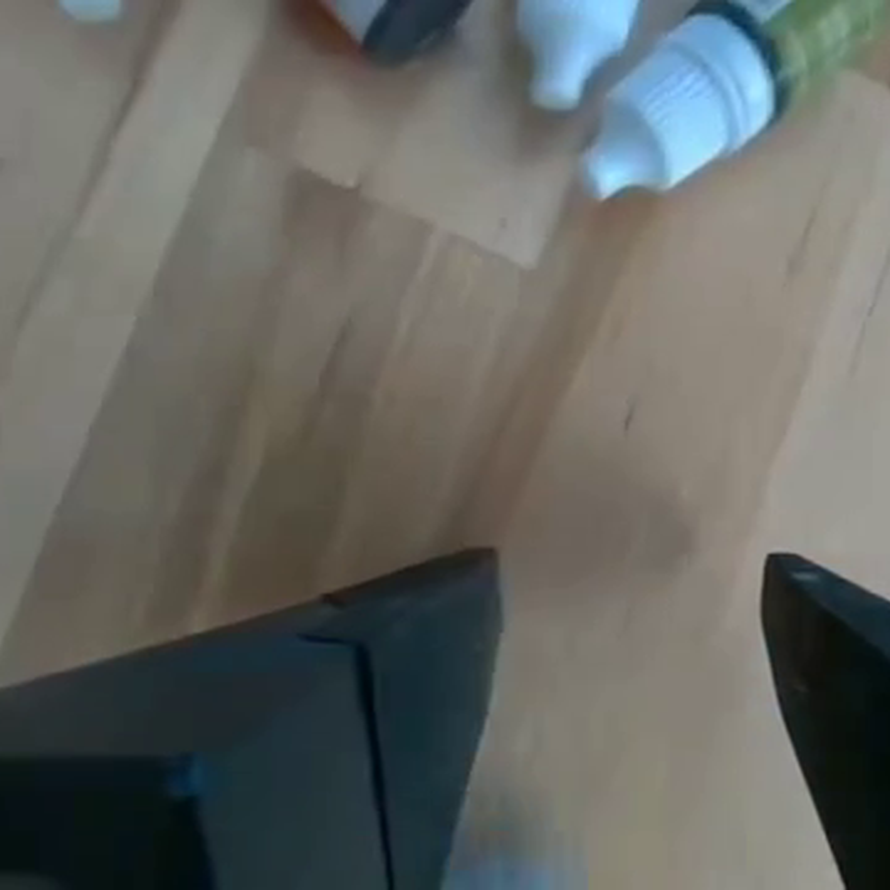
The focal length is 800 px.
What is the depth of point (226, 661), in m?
0.063
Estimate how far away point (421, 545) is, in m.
0.107
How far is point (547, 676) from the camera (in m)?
0.112
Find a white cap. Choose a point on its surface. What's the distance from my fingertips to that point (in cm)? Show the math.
Where the fingertips would meet: pixel (641, 584), depth ≈ 10.9 cm
White cap: pixel (688, 107), depth ≈ 9.9 cm
Ahead = object depth - fingertip depth = 9.9 - 10.9 = -1.0 cm
Right of the fingertips ≈ 0.5 cm
Down from the fingertips ≈ -6.0 cm
Distance = √(ahead² + right² + down²) = √((-1.0)² + 0.5² + (-6.0)²) = 6.1 cm
